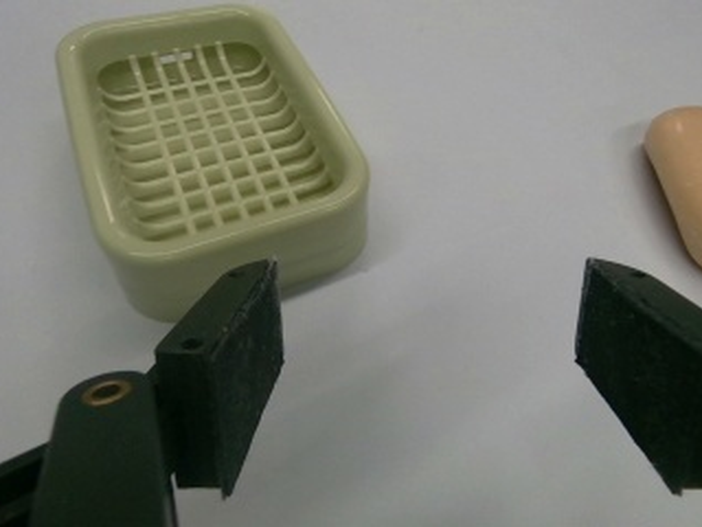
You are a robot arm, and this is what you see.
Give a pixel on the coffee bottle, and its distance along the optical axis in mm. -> I can't answer that: there isn't a coffee bottle in the photo.
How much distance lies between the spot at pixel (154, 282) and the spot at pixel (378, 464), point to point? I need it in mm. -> 82 millimetres
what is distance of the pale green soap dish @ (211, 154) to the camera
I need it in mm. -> 176 millimetres
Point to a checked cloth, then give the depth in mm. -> I can't see the checked cloth here.
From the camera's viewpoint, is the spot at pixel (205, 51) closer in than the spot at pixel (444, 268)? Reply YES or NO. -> NO
